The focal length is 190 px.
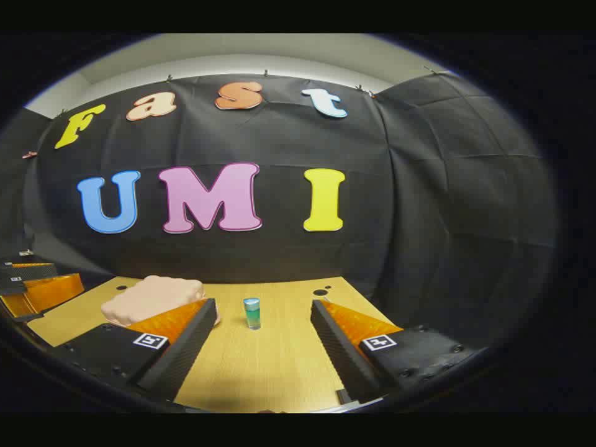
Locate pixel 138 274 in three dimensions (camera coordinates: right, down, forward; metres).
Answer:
(-0.694, 0.246, 0.573)

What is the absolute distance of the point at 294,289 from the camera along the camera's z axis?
0.696 meters

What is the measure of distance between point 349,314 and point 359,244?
2.372 ft

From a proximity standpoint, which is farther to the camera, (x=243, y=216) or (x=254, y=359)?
(x=243, y=216)

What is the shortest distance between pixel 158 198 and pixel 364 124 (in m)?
0.936

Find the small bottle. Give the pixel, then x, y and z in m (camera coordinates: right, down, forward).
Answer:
[251,312], at (-0.105, 0.248, 0.404)

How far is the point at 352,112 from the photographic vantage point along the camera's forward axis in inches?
26.21

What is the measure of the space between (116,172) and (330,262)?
1.042 meters

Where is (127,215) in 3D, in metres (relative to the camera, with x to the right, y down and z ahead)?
(-0.667, -0.060, 0.511)

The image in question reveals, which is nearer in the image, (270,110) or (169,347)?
(169,347)

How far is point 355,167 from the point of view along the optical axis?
713 millimetres

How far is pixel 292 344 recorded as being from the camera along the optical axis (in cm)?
38.4

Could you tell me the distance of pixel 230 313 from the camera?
1.643 feet

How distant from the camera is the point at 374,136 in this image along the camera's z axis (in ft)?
2.345

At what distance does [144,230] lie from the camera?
543mm

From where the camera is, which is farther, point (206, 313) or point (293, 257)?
point (293, 257)

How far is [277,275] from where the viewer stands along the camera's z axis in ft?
2.392

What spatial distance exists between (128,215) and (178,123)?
468 millimetres
